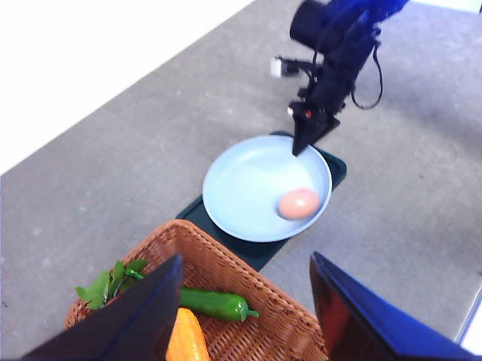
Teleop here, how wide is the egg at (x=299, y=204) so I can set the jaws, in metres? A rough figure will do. around 0.06 metres
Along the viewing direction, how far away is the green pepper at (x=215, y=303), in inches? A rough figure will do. around 17 inches
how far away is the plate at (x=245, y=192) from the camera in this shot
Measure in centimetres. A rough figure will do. around 58 centimetres
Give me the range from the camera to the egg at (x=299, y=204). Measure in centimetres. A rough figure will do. around 51 centimetres
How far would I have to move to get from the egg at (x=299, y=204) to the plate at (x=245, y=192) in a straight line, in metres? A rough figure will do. around 0.11 metres
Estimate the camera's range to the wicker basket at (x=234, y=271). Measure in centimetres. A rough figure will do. around 43 centimetres
